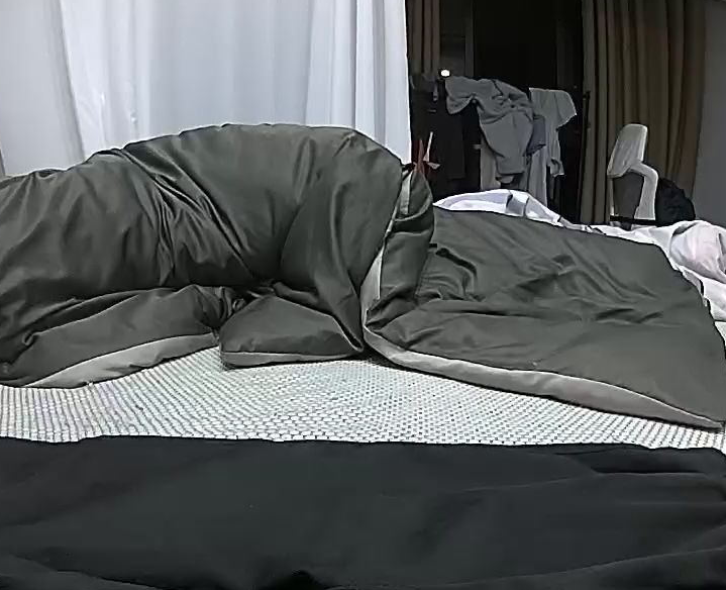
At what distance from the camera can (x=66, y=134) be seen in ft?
6.002

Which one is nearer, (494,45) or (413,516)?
(413,516)

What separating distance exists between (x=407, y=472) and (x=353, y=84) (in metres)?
1.608

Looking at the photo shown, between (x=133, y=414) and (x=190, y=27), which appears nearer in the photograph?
(x=133, y=414)

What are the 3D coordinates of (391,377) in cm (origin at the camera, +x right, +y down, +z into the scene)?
(3.2, 9.2, 69.3)

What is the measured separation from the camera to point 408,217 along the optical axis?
35.82 inches

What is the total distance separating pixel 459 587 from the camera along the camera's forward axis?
0.759 ft

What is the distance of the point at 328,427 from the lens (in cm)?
53.3

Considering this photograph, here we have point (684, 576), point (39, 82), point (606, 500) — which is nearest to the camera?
point (684, 576)

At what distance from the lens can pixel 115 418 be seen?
562mm

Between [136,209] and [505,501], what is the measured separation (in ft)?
2.244

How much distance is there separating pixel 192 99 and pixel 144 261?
117.9cm

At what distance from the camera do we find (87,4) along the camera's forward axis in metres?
1.755

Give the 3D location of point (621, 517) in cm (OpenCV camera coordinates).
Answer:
(15.0, 11.8, 31.4)

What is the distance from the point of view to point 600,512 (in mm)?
321

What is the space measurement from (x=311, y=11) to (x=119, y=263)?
1.307 m

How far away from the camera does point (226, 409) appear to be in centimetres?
58.5

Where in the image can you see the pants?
(293, 561)
